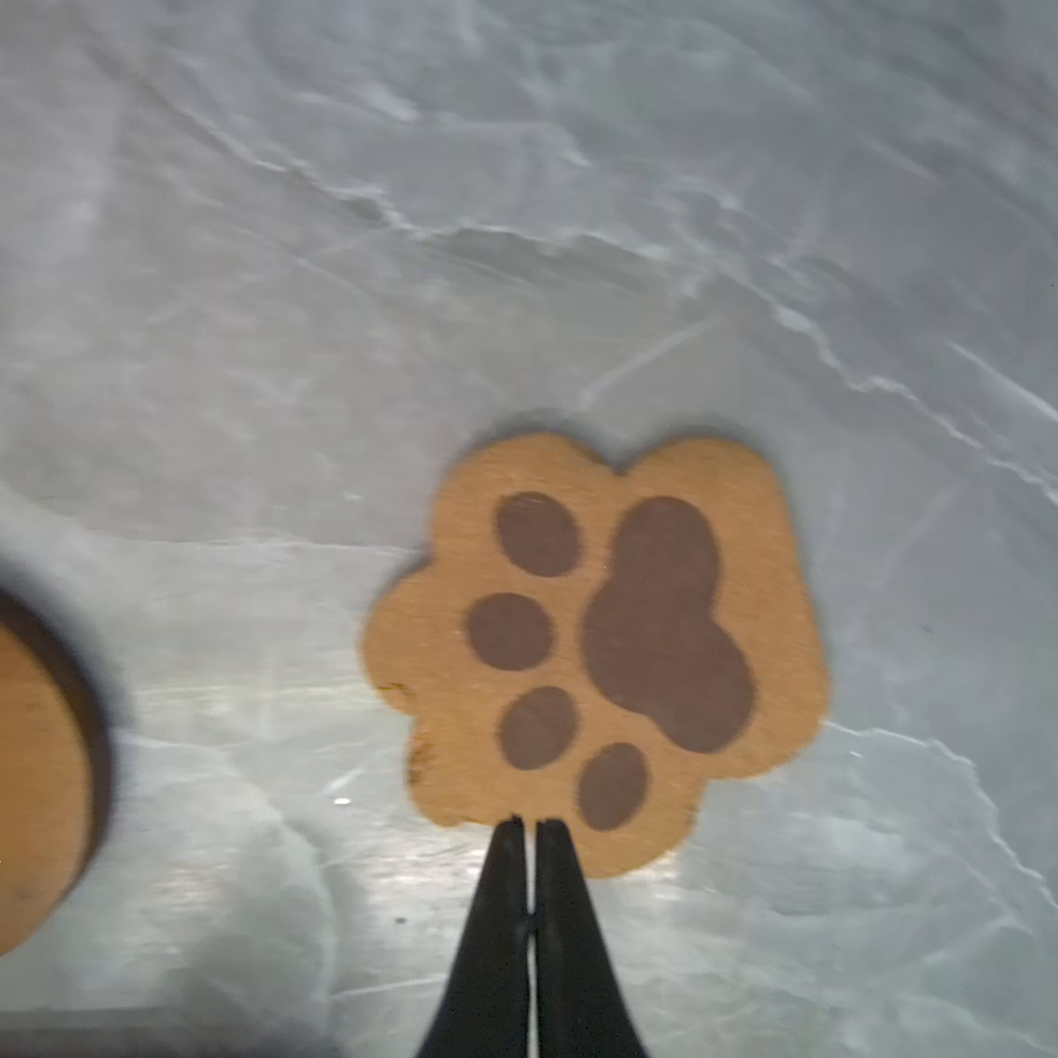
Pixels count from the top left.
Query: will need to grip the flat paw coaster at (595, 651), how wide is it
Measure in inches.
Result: About 4.6 inches across.
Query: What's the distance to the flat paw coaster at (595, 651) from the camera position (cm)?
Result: 16.1 centimetres or so.
